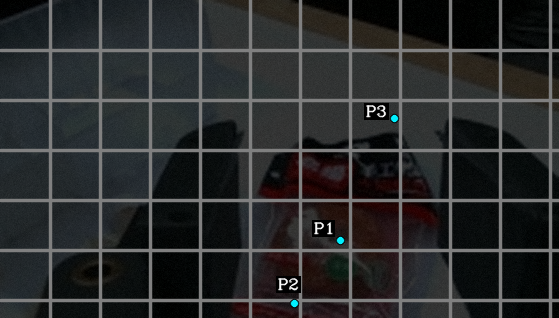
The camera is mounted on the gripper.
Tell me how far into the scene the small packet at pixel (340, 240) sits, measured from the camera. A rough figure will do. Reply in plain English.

It's 13 in away.

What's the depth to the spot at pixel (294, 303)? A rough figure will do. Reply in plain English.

Close to 12 in.

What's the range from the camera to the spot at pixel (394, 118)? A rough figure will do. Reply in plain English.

The spot at pixel (394, 118) sits about 18 in away.

